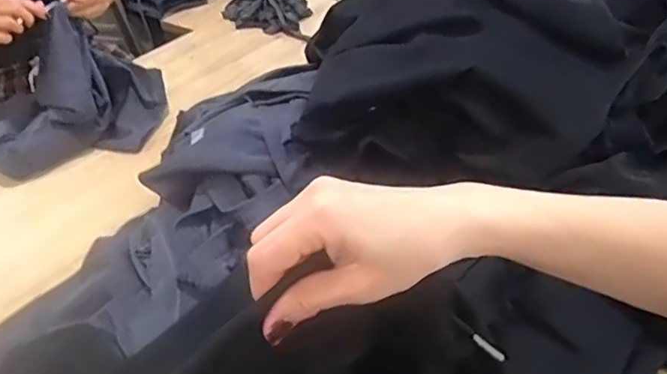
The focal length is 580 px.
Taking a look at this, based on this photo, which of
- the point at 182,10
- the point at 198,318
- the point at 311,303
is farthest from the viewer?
the point at 182,10

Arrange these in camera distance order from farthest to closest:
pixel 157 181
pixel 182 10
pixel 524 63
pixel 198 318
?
pixel 182 10, pixel 157 181, pixel 524 63, pixel 198 318

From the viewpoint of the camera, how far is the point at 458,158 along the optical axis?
654 mm

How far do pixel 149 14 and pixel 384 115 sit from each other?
1.040 meters

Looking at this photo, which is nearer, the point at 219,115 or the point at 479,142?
the point at 479,142

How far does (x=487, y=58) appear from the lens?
1.993 ft

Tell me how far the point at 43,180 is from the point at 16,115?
167 mm

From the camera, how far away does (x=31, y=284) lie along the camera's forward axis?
0.791 metres

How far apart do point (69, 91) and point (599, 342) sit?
851 millimetres

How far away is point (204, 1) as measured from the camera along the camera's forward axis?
1504mm

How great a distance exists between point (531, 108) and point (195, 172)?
1.401 ft

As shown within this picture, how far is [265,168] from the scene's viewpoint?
28.64 inches

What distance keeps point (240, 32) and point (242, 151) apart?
0.587 meters

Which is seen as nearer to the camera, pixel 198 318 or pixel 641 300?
pixel 641 300

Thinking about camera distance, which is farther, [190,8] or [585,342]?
[190,8]

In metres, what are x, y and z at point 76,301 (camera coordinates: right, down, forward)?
(-0.324, 0.145, 0.733)

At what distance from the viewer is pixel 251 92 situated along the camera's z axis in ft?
2.599

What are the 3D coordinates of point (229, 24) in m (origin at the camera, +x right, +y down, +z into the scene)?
(-0.237, -0.373, 1.308)

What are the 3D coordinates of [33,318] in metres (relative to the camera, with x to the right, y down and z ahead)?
(-0.380, 0.167, 0.735)

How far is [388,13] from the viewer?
699 millimetres

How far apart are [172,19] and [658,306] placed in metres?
1.369

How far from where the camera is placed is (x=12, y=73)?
111.8 cm

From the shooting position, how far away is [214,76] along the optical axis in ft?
3.761
